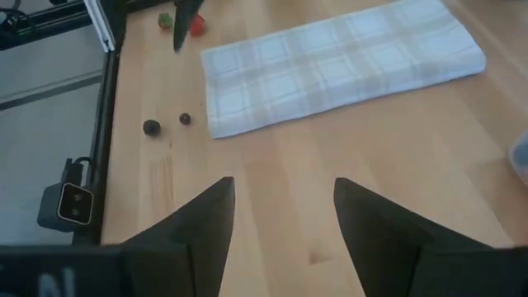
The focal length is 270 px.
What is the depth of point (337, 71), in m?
0.358
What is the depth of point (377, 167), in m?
0.306
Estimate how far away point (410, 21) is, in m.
0.381
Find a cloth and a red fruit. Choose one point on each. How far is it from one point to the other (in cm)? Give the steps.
Cloth: at (394, 48), depth ≈ 36.1 cm
Red fruit: at (196, 30), depth ≈ 48.2 cm
Gap in the image plane ≈ 31.2 cm
Depth gap = 48.2 − 36.1 = 12.1 cm
Straight-line distance = √(gap in the image plane² + depth gap²) = √(31.2² + 12.1²) = 33.5 cm
